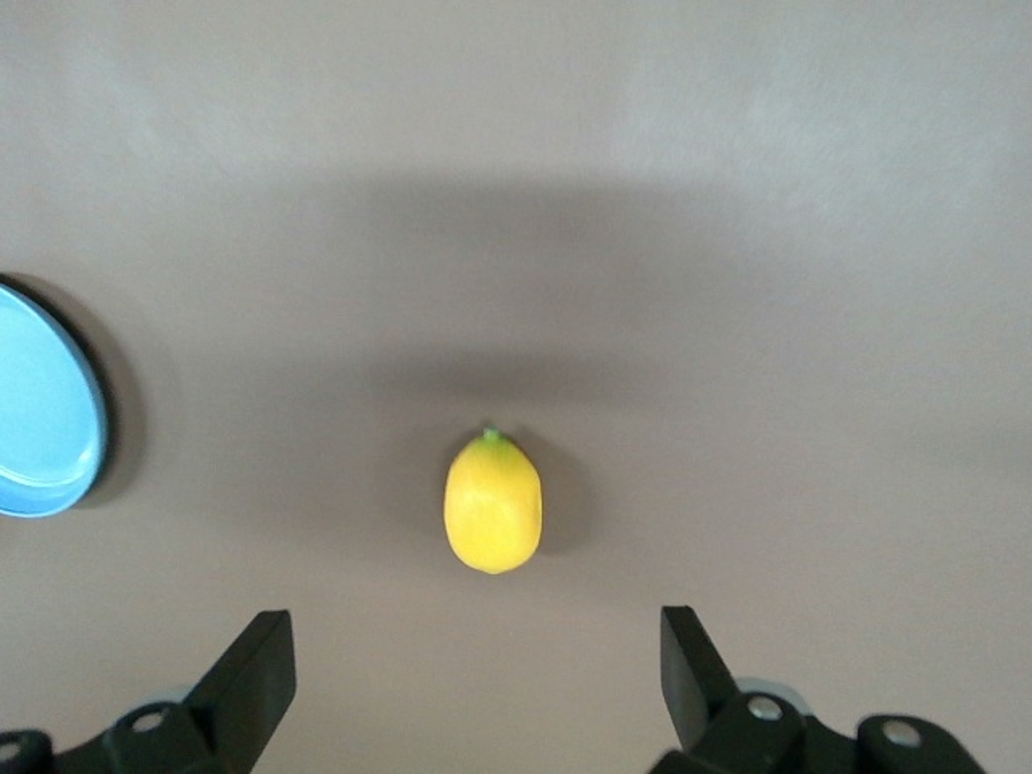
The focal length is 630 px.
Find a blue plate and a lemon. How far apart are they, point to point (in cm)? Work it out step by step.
Blue plate: at (52, 402), depth: about 49.0 cm
Lemon: at (492, 491), depth: about 37.8 cm
Difference across the image: about 35.8 cm
Depth difference = 49.0 - 37.8 = 11.2 cm
Total distance = sqrt(difference across the image^2 + depth difference^2) = sqrt(35.8^2 + 11.2^2) = 37.5 cm
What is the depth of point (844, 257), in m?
0.344
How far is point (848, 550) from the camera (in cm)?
39.7
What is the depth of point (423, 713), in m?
0.521
